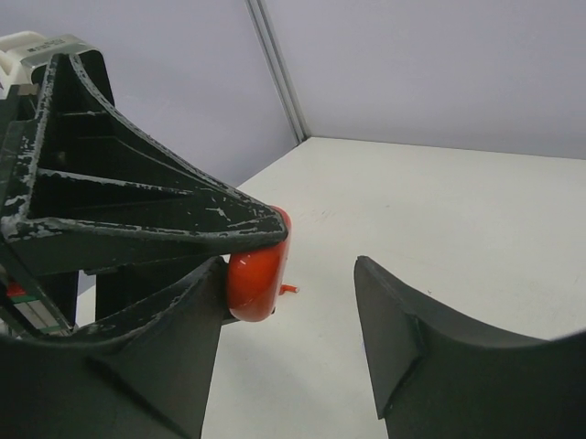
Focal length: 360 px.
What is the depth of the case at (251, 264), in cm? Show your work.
Real size ≈ 2.1 cm
Edge pixels: (228, 267), (285, 262)
Size in pixels = √((285 − 228)² + (267 − 262)²) = 57 px
Distance = focal length × real size ÷ size in pixels = 360 × 2.1 ÷ 57 = 13.3 cm
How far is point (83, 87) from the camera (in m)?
0.139
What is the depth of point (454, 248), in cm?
40.5
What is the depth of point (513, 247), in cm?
37.6
